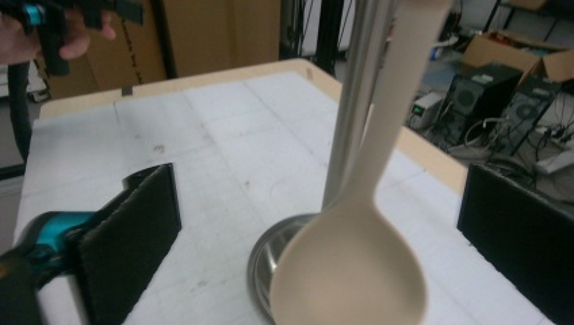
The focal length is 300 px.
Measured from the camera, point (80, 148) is forty-four centimetres away.
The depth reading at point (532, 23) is two hundred fifty-eight centimetres.
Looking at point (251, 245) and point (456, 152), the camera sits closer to point (251, 245).
